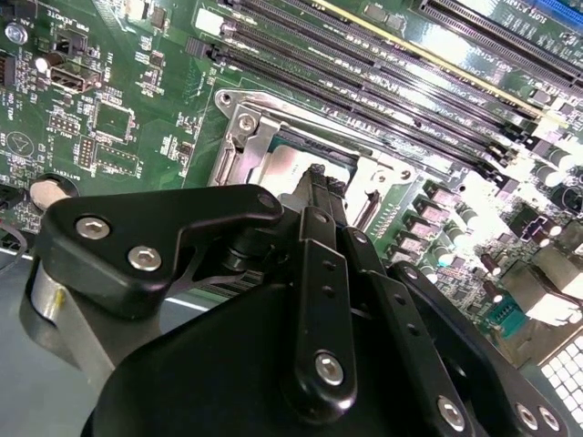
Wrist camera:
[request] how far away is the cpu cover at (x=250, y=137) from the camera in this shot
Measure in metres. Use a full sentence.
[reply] Relative to the camera, the cpu cover at (x=250, y=137) sits at a depth of 0.164 metres.
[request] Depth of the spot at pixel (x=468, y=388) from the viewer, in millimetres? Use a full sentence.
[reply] The camera is separated from the spot at pixel (x=468, y=388) by 90 millimetres.
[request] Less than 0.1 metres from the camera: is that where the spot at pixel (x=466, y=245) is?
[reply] No.
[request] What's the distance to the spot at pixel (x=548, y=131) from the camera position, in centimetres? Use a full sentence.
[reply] Measured from the camera, the spot at pixel (x=548, y=131) is 15.0 centimetres away.
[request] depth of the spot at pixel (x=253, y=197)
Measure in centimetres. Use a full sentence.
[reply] From the lens, the spot at pixel (x=253, y=197) is about 11.1 centimetres away.
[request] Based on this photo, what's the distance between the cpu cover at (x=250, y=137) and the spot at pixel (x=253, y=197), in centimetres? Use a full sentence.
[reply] The estimated distance from the spot at pixel (x=253, y=197) to the cpu cover at (x=250, y=137) is 6.2 centimetres.
